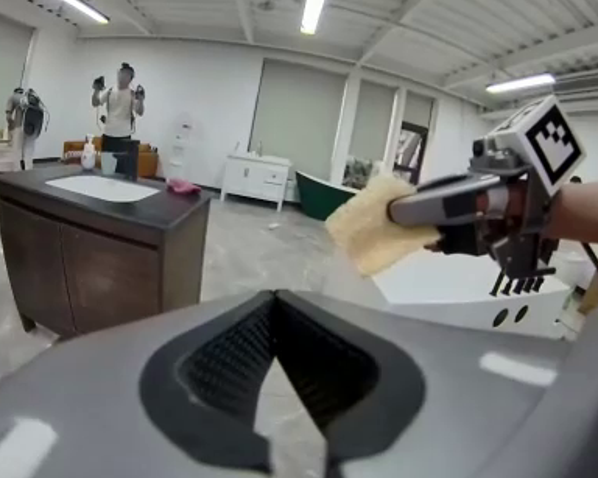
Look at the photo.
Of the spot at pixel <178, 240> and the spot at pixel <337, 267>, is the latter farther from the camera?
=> yes
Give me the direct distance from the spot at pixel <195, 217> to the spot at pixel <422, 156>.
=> 4.76 m
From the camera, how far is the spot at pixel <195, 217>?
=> 0.79 m
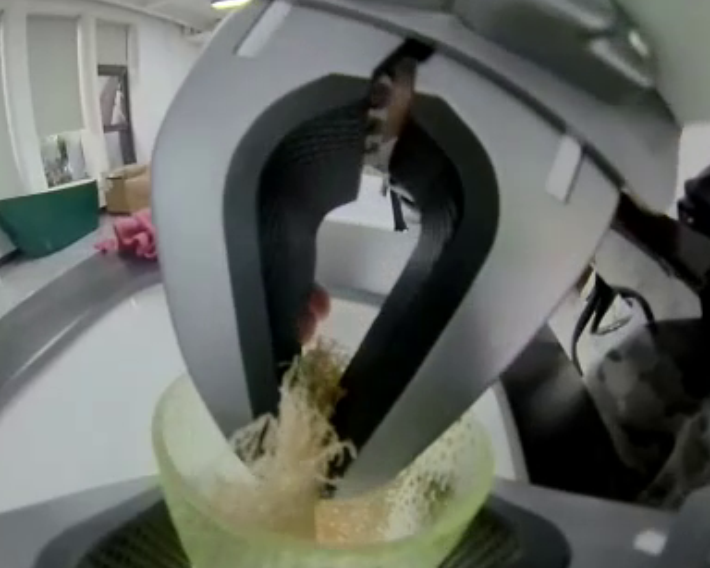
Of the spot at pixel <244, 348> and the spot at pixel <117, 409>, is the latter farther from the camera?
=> yes
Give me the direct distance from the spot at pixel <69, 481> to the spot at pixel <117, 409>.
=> 0.05 m
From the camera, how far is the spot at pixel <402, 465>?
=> 0.07 m
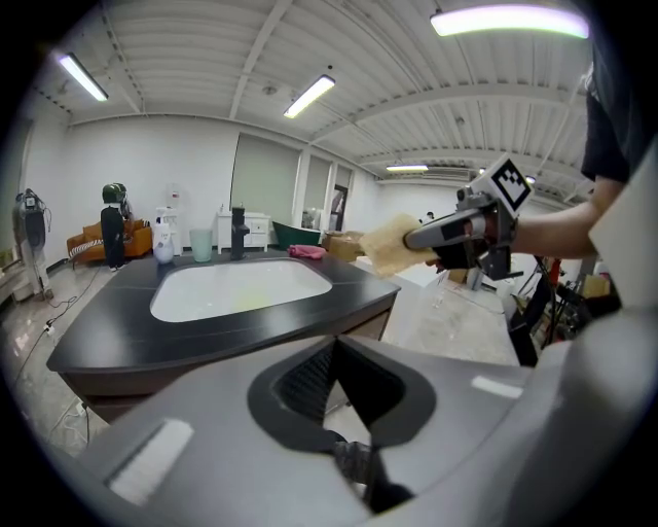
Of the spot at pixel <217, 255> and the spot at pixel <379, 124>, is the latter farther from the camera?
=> yes
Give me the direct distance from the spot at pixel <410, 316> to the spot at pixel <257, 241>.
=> 3.01 m
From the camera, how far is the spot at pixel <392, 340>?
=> 1.24 m
